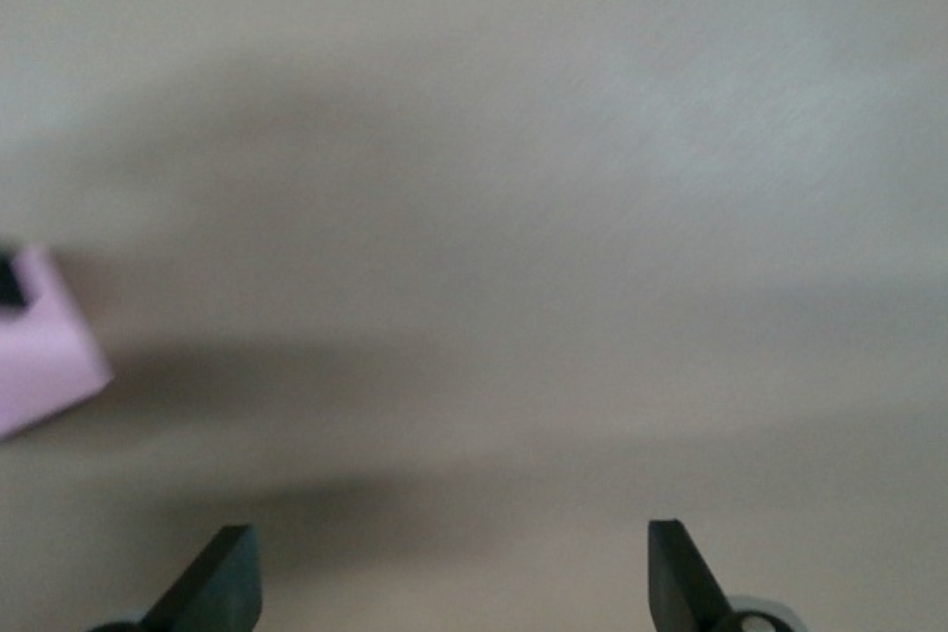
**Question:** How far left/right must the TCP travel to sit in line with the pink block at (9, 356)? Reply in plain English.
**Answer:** Seen from the wrist camera, the pink block at (9, 356) is offset from the fingertips by 19.3 cm to the left.

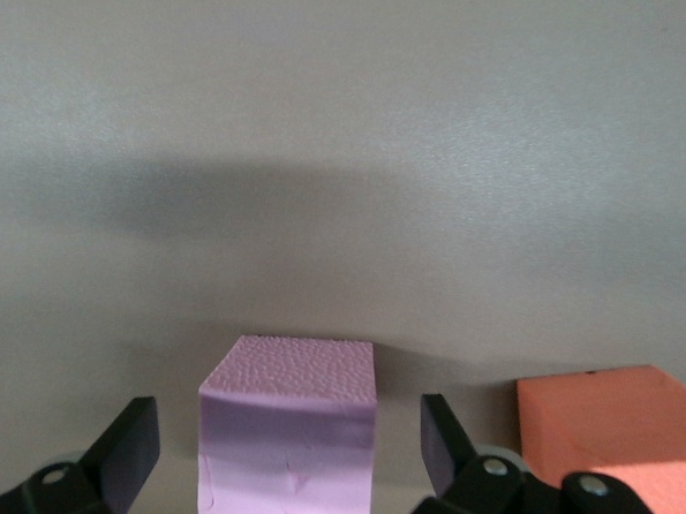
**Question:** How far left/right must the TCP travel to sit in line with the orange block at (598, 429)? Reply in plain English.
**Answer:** Seen from the wrist camera, the orange block at (598, 429) is offset from the fingertips by 11.1 cm to the right.

